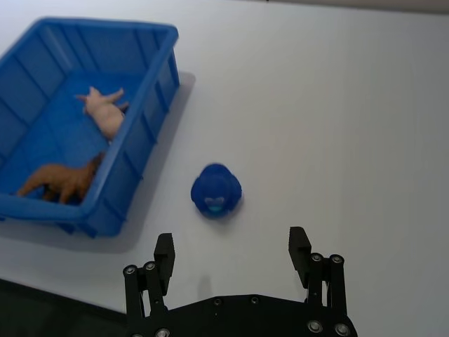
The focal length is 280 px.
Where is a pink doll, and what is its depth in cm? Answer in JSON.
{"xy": [106, 113], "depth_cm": 29.6}
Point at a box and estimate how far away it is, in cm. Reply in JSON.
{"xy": [106, 27], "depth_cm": 32.0}
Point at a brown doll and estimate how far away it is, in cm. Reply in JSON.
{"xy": [64, 179], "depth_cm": 25.1}
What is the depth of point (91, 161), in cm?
25.8
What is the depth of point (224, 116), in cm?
33.0
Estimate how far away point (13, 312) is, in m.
0.228
